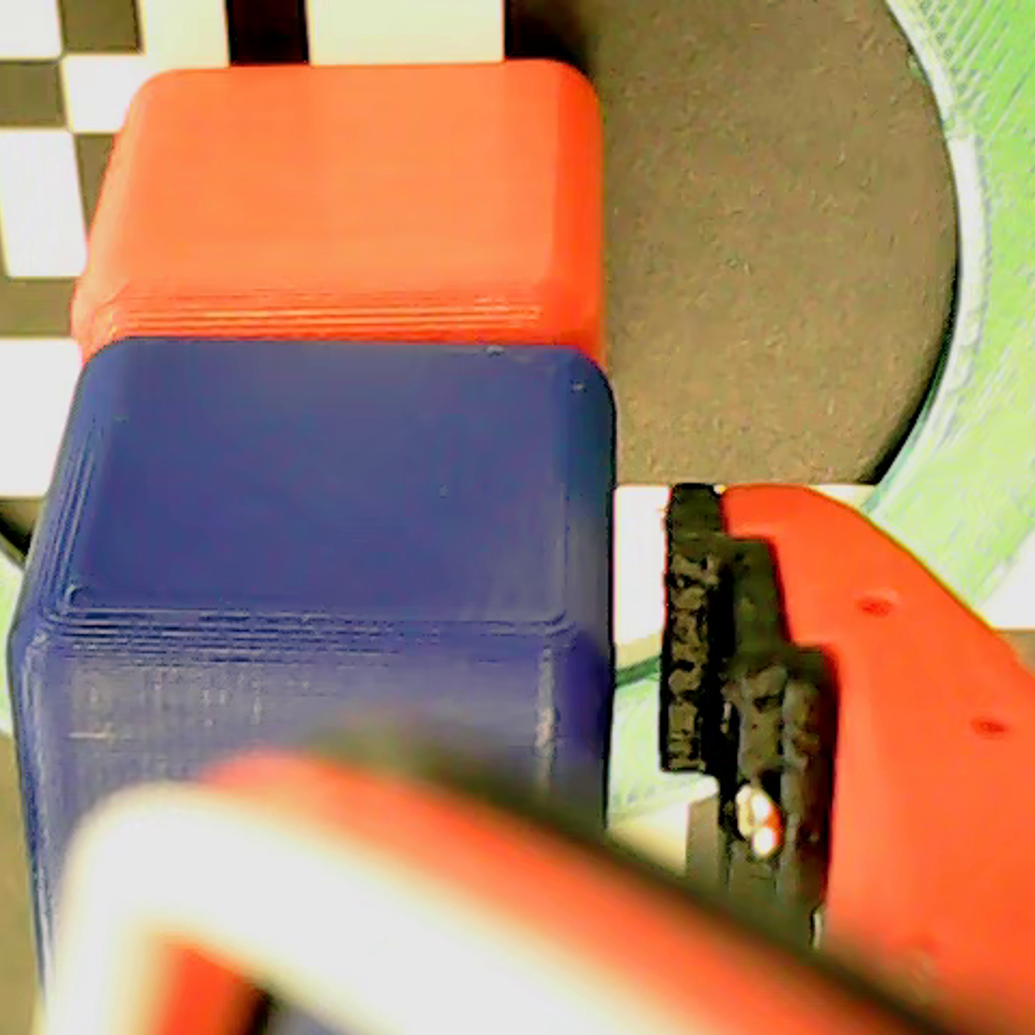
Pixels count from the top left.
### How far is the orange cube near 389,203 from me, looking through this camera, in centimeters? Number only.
7.0

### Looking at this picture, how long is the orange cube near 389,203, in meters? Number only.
0.026

